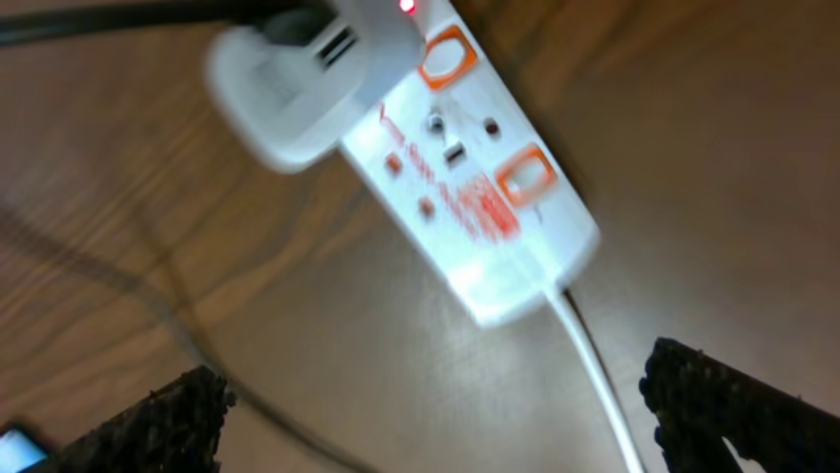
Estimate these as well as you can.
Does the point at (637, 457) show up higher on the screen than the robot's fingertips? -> no
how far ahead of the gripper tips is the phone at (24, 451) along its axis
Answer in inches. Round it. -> 5 inches
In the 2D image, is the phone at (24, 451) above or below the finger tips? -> below
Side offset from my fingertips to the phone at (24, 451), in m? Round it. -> left: 0.28 meters
